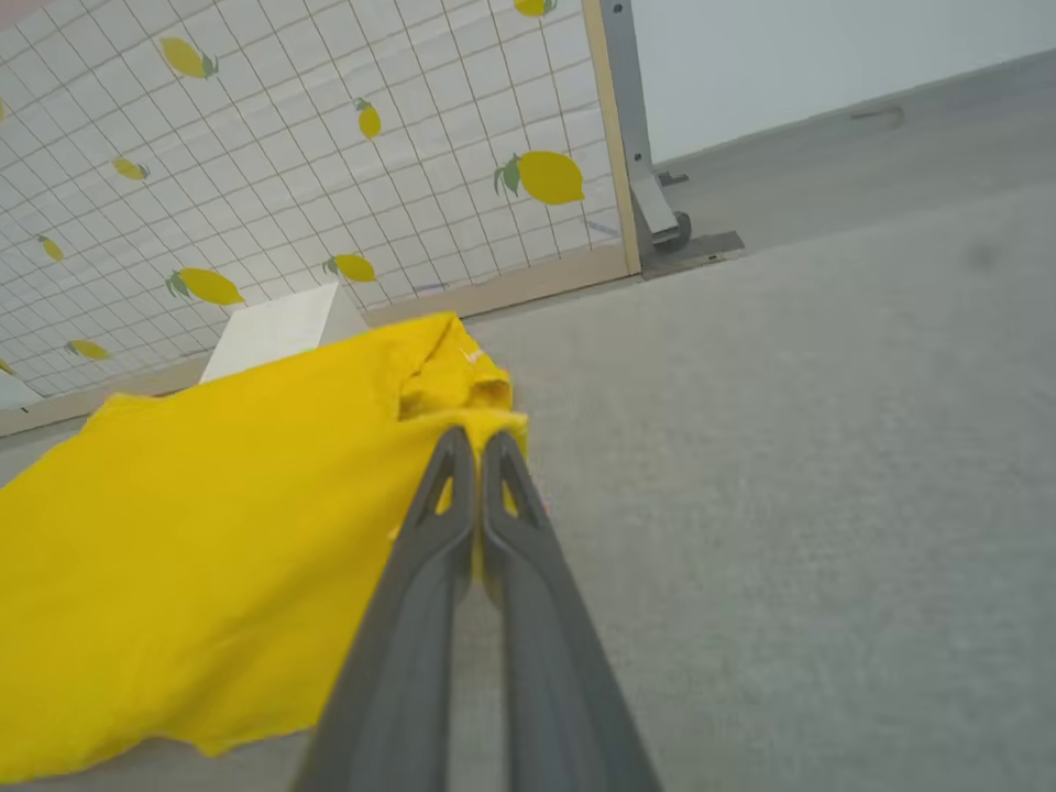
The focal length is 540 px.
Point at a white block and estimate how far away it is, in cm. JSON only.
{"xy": [282, 323], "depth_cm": 87.1}
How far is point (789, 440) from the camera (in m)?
0.222
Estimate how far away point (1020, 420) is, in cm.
19.7
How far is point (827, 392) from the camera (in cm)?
23.1
